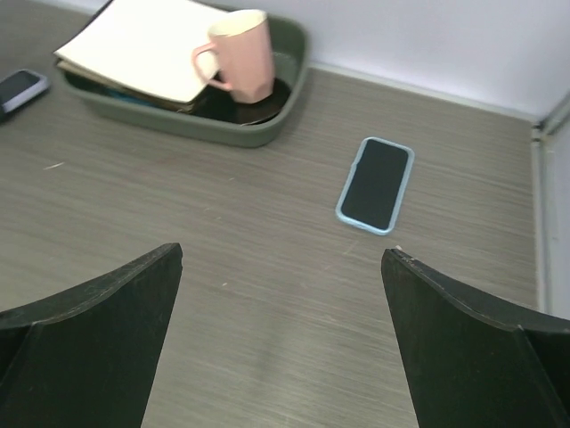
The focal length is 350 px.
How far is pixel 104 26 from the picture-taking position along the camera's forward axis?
0.527 metres

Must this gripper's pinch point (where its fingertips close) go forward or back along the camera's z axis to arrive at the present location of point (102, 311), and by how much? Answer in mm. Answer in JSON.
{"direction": "back", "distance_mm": 62}

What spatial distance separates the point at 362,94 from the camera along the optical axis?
0.582 m

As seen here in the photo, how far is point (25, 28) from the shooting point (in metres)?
0.634

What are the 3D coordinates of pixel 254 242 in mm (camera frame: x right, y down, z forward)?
(-41, 36, 446)

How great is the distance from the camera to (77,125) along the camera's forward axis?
53.0 cm

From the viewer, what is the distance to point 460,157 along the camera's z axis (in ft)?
1.721

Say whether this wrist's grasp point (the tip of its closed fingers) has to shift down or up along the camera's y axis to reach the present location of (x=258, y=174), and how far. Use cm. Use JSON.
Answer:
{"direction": "up", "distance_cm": 7.4}

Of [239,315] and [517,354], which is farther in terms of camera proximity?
[239,315]

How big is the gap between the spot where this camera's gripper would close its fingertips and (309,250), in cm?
29.7

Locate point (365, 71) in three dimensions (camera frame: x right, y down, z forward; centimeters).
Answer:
(14.3, -25.5, 62.5)

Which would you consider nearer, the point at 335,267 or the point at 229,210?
the point at 335,267

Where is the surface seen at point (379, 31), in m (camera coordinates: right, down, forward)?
(0.151, -0.294, 0.560)

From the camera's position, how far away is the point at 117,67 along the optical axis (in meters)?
0.499

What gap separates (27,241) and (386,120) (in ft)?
1.752

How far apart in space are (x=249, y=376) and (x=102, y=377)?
31.3cm

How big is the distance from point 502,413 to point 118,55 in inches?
23.34

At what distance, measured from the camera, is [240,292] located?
415 millimetres

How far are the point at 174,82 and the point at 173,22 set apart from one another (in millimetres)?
124

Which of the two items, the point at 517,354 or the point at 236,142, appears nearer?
the point at 517,354

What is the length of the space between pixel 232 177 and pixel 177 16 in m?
0.287

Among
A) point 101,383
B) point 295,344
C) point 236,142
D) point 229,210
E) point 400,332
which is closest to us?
point 101,383

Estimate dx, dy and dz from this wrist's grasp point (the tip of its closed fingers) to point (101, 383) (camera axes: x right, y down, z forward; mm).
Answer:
(-44, 25, -63)

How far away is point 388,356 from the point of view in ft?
1.266

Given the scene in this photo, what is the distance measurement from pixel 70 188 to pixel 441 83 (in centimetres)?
60.9

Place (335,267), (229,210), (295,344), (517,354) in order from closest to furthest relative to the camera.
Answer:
(517,354) < (295,344) < (335,267) < (229,210)

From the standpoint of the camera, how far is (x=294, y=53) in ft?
1.902
